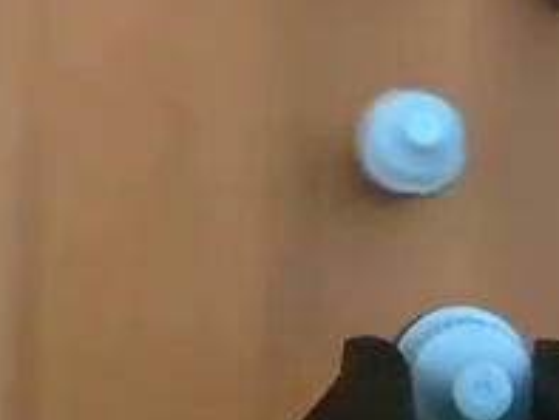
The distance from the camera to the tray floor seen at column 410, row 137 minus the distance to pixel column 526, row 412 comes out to five centimetres.
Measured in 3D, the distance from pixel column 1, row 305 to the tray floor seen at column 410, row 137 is nine centimetres.
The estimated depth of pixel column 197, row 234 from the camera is nineteen centimetres.
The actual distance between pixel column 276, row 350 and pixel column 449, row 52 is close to seven centimetres.
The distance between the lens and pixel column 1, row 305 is nineteen centimetres.
